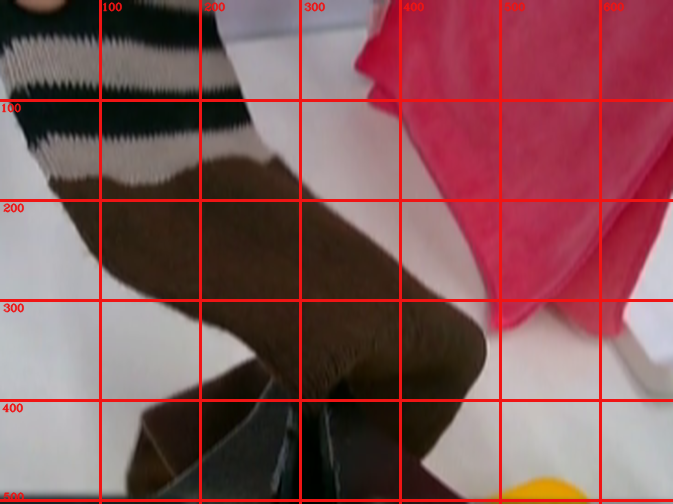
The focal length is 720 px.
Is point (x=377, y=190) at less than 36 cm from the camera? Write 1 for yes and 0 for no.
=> 0
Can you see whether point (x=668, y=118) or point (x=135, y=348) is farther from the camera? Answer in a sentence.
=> It's point (x=135, y=348).
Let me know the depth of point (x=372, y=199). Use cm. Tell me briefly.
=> Close to 49.9 cm.
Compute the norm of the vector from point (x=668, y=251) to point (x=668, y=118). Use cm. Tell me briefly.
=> 19.9 cm
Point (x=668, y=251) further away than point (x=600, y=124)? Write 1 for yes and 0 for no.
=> 1
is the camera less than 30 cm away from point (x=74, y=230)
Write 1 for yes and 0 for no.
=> 0
